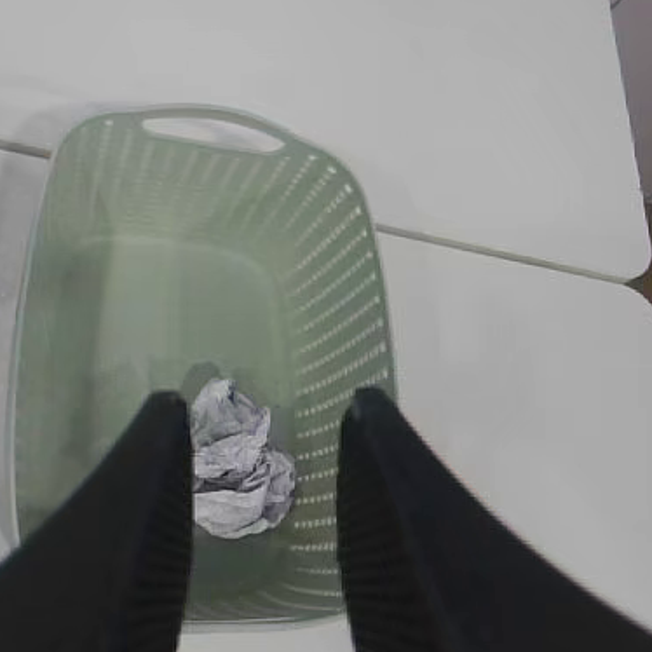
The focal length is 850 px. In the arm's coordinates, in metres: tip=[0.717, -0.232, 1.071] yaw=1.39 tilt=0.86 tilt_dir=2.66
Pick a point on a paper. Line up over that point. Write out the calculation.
Paper: at (241, 462)
Going straight down, the gripper lands at: (33, 532)
Error right in the picture ~ 0.077 m
Error up in the picture ~ 0.025 m
Picture right, in the arm's axes = (cos(yaw), sin(yaw)) = (cos(1.39), sin(1.39)) = (0.180, 0.984)
Picture up, in the arm's axes = (-sin(yaw), cos(yaw)) = (-0.984, 0.180)
Move = error right * picture right + error up * picture up = 0.077 * (0.180, 0.984) + 0.025 * (-0.984, 0.180) = (-0.011, 0.080) m
Target = tip + move = (0.717, -0.232) + (-0.011, 0.080) = (0.706, -0.152) m
Length of the move = sqrt((-0.011)**2 + 0.080**2) = 0.081 m
Lined up before moving (within 0.02 m)? 0.081 >= 0.02, so no
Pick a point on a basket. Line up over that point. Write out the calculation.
Basket: at (58, 285)
Going straight down, the gripper lands at: (33, 532)
Error right in the picture ~ 0.002 m
Error up in the picture ~ 0.115 m
Picture right, in the arm's axes = (cos(yaw), sin(yaw)) = (cos(1.39), sin(1.39)) = (0.180, 0.984)
Picture up, in the arm's axes = (-sin(yaw), cos(yaw)) = (-0.984, 0.180)
Move = error right * picture right + error up * picture up = 0.002 * (0.180, 0.984) + 0.115 * (-0.984, 0.180) = (-0.113, 0.023) m
Target = tip + move = (0.717, -0.232) + (-0.113, 0.023) = (0.604, -0.209) m
Length of the move = sqrt((-0.113)**2 + 0.023**2) = 0.115 m
Lined up before moving (within 0.02 m)? 0.115 >= 0.02, so no
